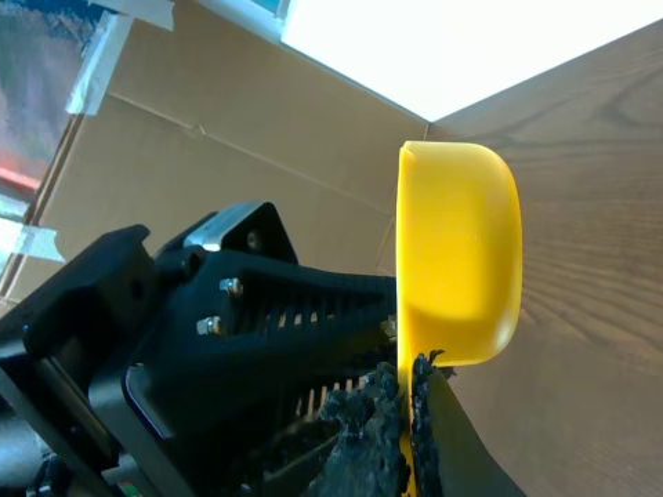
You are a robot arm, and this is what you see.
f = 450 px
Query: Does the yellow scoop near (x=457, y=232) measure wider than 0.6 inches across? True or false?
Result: True.
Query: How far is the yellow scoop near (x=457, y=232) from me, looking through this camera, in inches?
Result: 4.1 inches.
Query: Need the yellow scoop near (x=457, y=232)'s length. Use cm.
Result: 5.4 centimeters.
